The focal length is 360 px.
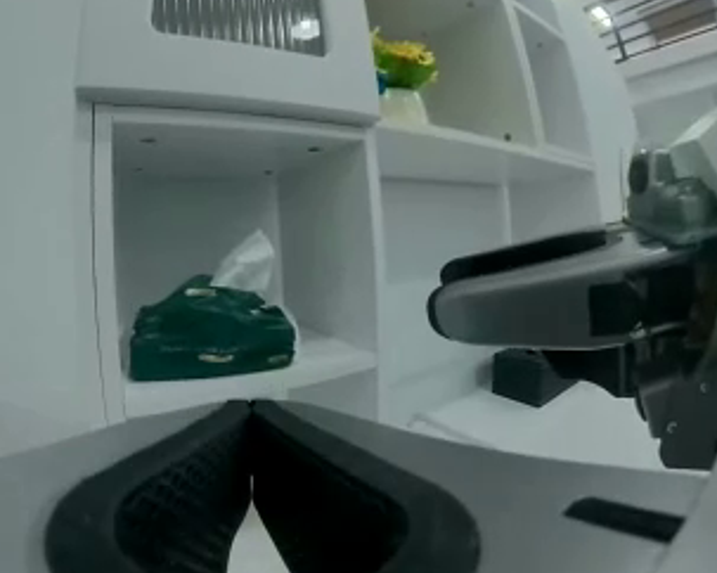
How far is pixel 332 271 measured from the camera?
0.450m

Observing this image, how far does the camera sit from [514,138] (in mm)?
637

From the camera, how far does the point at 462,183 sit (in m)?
0.863

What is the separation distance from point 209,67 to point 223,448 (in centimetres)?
28.8

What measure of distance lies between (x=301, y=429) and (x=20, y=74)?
365 mm

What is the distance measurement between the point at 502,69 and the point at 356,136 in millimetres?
454

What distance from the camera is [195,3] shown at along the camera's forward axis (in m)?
0.232

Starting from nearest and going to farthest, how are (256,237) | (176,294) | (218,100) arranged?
(218,100), (176,294), (256,237)

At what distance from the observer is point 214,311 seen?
30.0cm

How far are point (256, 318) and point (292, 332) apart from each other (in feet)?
0.125

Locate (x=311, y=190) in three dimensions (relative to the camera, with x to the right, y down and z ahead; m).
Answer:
(-0.060, -0.127, 0.462)

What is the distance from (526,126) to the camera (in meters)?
0.616

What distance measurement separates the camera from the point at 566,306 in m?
0.137

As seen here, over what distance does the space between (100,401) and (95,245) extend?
0.127m

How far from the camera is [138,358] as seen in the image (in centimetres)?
27.5

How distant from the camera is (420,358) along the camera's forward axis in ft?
2.637

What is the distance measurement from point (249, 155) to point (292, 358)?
9.16 inches

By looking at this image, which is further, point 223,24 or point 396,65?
point 396,65

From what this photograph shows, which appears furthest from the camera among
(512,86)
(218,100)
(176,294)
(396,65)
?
(512,86)

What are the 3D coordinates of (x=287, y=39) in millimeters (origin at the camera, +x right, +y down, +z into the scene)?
(-56, -238, 290)

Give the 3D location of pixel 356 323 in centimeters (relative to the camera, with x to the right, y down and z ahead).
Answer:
(-0.2, 4.2, 42.2)

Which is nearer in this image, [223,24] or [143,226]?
[223,24]

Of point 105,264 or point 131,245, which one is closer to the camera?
point 105,264
